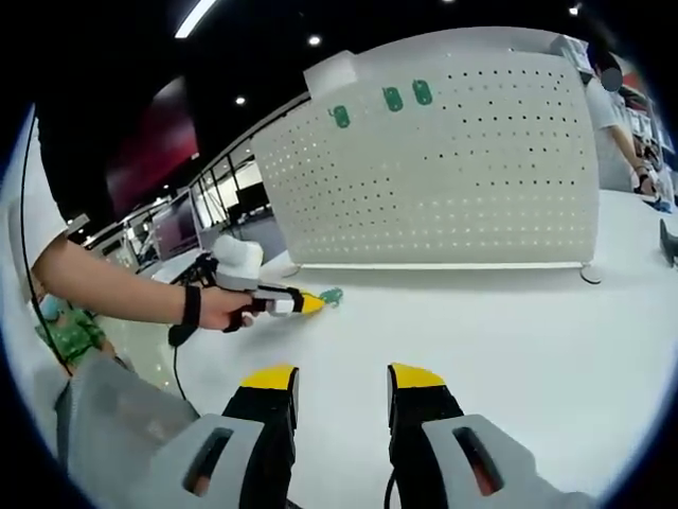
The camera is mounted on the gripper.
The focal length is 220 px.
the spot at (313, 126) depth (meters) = 0.382
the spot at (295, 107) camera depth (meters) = 3.210
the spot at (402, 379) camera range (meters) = 0.086
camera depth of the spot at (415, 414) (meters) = 0.063
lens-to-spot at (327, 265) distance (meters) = 0.549
